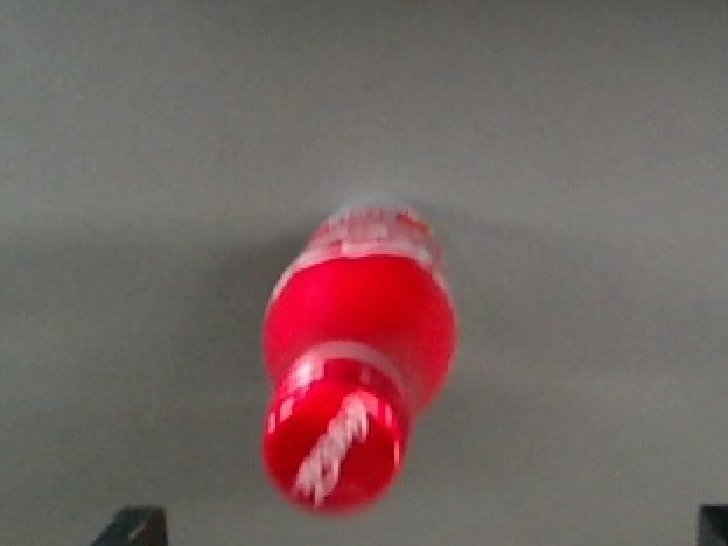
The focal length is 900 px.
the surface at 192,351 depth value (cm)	35.2
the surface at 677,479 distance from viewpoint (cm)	35.3
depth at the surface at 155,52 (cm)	33.2
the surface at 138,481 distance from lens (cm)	36.3
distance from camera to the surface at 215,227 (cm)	34.3
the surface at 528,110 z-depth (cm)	32.9
